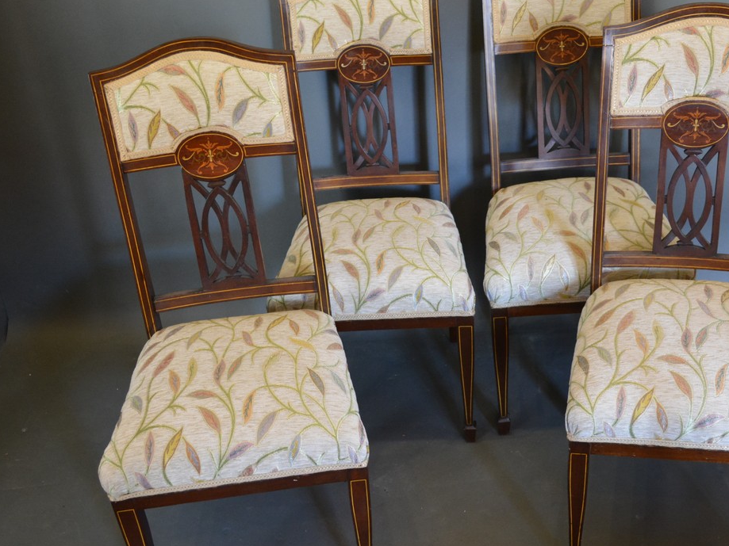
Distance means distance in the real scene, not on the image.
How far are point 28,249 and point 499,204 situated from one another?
1.39m

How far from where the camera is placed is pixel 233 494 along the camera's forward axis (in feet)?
4.85

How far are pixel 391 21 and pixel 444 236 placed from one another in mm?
556

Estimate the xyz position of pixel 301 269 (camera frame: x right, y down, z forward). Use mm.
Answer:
(-142, -7, 1877)

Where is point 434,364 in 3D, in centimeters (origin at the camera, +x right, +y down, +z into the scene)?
(20, 26, 230)

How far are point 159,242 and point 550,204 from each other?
3.77ft

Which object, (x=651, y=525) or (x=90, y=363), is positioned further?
(x=90, y=363)

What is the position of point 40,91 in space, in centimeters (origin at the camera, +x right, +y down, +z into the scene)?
(-86, -48, 227)

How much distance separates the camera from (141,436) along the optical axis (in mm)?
1463

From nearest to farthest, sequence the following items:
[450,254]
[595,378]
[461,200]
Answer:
[595,378]
[450,254]
[461,200]

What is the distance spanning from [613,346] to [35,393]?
63.9 inches

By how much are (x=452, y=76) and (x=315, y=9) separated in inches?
16.3

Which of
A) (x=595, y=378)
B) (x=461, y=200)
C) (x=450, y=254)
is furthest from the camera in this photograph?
(x=461, y=200)

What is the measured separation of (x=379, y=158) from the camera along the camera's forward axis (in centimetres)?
212

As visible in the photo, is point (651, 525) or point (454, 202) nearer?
point (651, 525)

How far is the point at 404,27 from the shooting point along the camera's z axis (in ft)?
6.65

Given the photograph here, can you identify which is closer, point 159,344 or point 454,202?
point 159,344

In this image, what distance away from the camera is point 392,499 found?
6.16ft

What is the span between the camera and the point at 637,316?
5.13ft

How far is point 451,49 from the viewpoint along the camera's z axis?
218cm

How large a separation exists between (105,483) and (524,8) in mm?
1434

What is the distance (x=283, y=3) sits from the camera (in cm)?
202

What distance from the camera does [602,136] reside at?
1667mm
